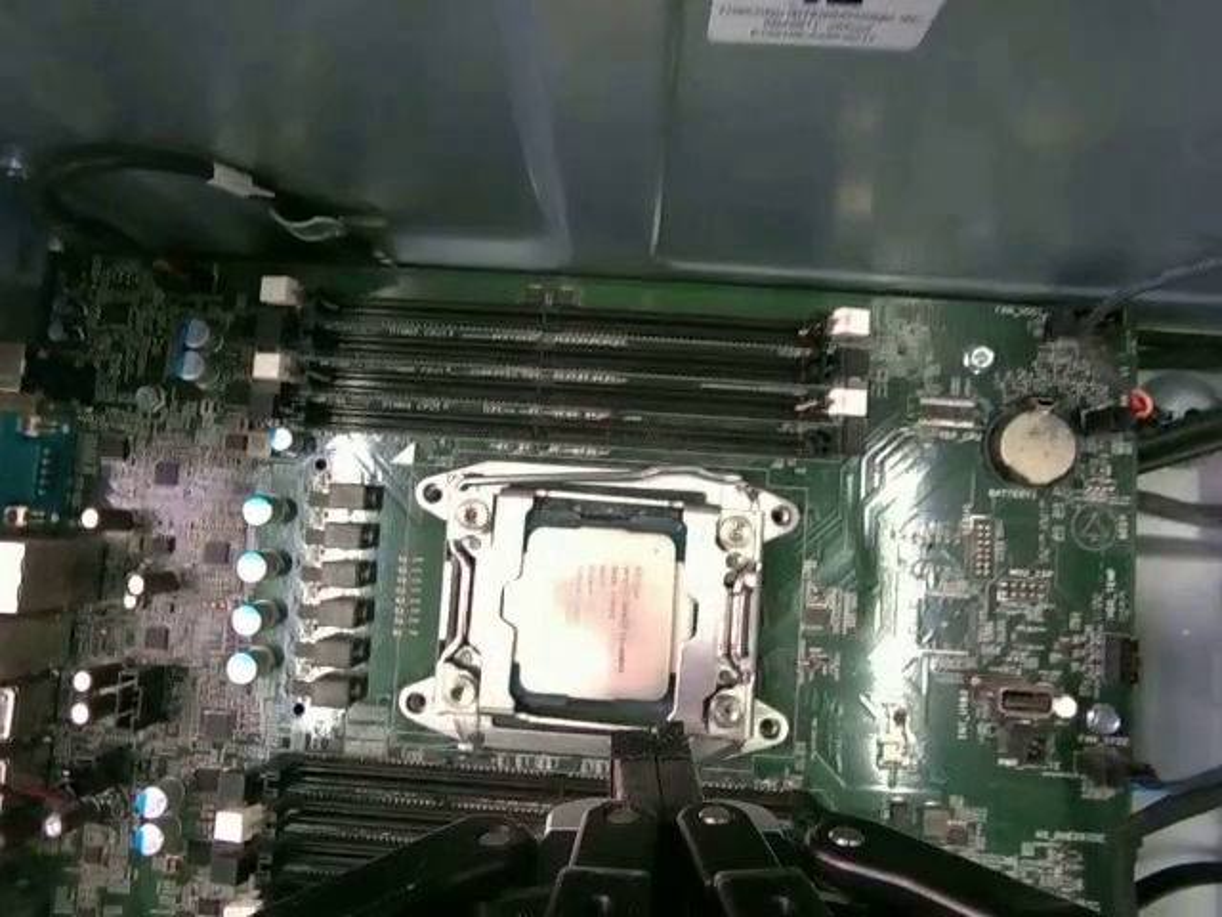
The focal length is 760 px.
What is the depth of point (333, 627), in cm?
19.8
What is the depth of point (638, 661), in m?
0.194
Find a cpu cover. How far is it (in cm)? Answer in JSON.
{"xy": [711, 608], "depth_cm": 19.5}
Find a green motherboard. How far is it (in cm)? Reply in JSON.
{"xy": [917, 633], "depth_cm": 20.1}
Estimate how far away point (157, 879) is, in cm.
19.9
